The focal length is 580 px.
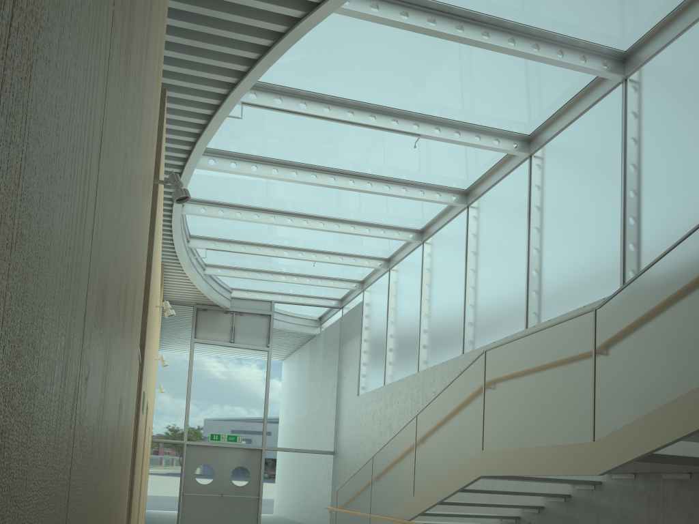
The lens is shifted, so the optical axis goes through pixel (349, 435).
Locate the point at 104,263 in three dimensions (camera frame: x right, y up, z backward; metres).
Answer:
(-0.50, 0.35, -1.17)

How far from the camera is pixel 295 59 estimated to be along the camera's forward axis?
6359mm

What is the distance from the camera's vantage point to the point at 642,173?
6084mm

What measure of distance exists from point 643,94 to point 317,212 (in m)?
5.64

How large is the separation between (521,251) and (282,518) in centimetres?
950

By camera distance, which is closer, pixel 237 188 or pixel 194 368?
pixel 237 188

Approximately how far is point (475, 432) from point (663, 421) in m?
2.29

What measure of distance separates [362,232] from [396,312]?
2011 millimetres

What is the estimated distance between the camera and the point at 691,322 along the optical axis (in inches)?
139

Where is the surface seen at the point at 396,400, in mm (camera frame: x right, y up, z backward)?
(968, 708, -11830)

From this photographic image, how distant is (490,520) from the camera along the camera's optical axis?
824 centimetres

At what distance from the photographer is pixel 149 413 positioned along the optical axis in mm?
7793

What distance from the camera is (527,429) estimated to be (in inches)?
198

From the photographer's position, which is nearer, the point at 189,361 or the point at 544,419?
the point at 544,419

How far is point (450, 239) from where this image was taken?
1016 cm

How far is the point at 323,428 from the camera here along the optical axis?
15702mm

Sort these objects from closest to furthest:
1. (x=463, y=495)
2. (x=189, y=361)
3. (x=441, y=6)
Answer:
(x=441, y=6) < (x=463, y=495) < (x=189, y=361)

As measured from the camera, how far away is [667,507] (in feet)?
17.8

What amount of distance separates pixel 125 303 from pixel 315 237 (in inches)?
406

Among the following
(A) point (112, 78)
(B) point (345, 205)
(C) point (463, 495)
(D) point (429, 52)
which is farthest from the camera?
(B) point (345, 205)

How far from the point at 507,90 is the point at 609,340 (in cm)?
444

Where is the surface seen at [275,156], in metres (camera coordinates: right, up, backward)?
(-1.08, 4.06, -8.44)
